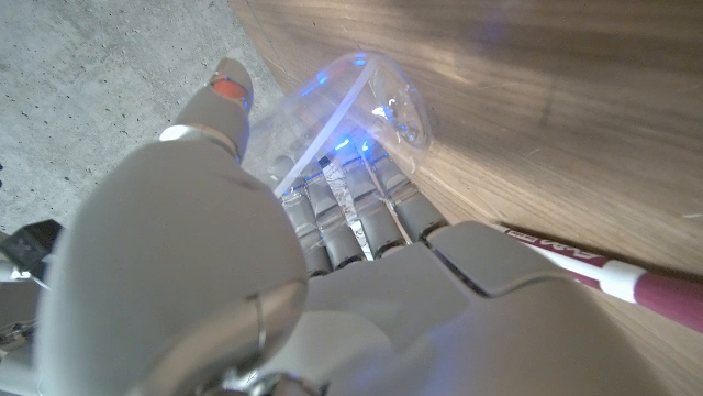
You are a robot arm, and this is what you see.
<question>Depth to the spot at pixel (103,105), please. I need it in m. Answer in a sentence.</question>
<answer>The spot at pixel (103,105) appears at a camera distance of 0.594 metres.</answer>
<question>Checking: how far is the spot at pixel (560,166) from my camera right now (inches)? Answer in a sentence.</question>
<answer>Looking through the camera, the spot at pixel (560,166) is about 4.9 inches away.</answer>
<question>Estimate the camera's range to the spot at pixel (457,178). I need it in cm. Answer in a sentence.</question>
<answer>Measured from the camera, the spot at pixel (457,178) is 21.7 centimetres away.</answer>
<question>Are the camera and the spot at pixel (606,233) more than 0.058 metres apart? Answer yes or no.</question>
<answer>Yes.</answer>
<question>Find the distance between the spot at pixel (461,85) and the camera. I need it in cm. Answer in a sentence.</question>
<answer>The distance between the lens and the spot at pixel (461,85) is 14.6 centimetres.</answer>
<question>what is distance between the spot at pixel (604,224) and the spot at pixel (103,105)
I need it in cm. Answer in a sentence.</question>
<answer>The spot at pixel (604,224) and the spot at pixel (103,105) sit about 88.5 centimetres from each other.</answer>
